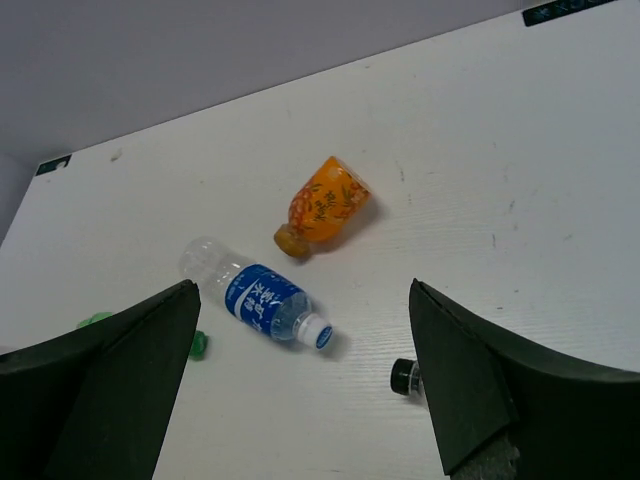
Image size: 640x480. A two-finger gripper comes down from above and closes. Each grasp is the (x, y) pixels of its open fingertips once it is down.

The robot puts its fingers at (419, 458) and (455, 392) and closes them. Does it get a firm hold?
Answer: No

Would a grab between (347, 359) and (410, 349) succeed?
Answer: No

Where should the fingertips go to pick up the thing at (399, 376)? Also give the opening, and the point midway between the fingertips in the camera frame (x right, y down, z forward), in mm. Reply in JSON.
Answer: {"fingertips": [[385, 380], [433, 381]], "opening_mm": 43, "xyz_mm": [80, 122, 352]}

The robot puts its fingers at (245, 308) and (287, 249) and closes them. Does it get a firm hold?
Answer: No

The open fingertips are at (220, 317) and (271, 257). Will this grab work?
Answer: Yes

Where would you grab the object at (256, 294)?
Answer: [[232, 326], [272, 260]]

